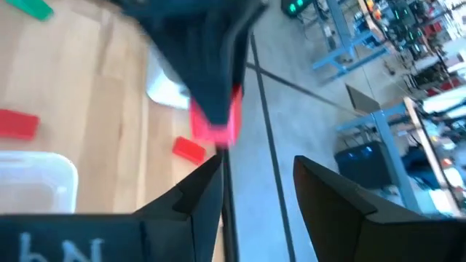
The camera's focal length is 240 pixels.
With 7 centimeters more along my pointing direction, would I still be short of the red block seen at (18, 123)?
Yes.
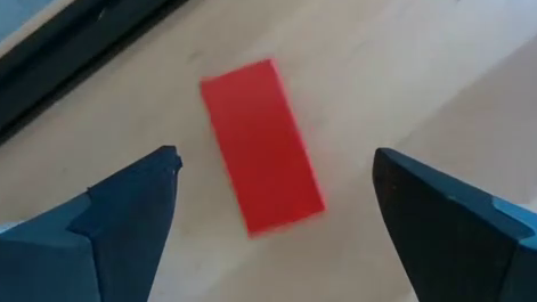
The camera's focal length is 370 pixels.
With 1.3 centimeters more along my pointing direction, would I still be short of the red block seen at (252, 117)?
Yes.
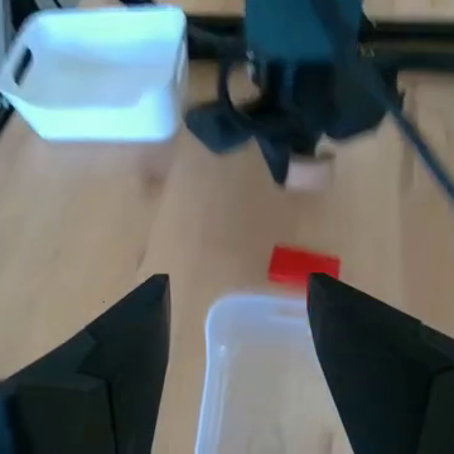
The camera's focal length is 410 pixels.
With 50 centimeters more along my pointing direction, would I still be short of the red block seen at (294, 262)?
No.
